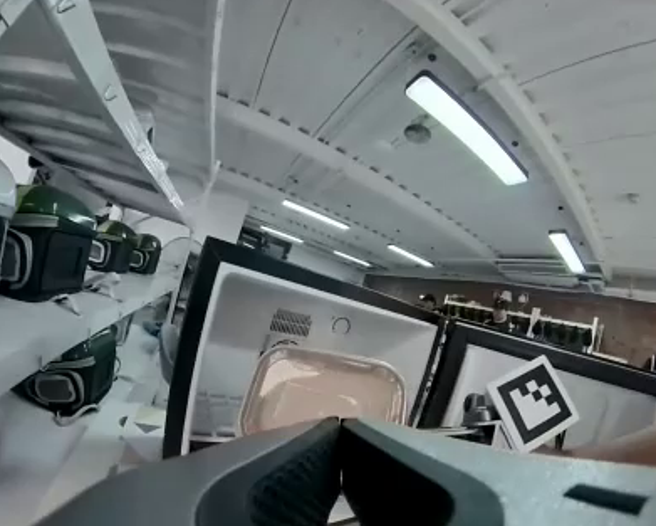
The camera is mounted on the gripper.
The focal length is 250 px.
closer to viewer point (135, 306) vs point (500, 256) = point (135, 306)
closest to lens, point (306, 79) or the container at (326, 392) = the container at (326, 392)
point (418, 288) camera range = 494cm
